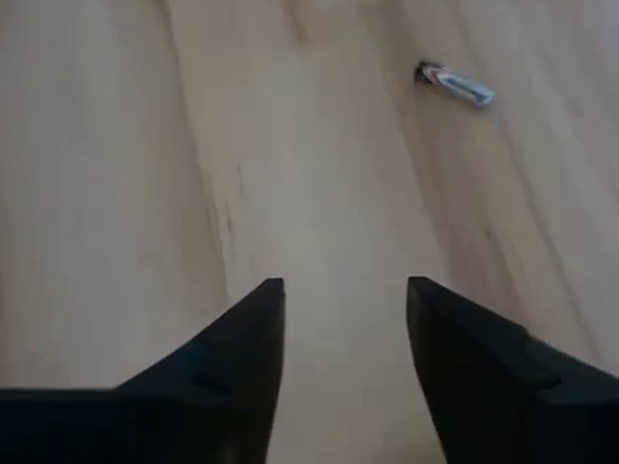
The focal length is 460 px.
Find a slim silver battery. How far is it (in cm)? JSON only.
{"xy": [435, 74], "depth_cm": 25.6}
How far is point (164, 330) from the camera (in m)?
0.241
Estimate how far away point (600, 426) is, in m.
0.045
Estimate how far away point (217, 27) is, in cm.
29.0
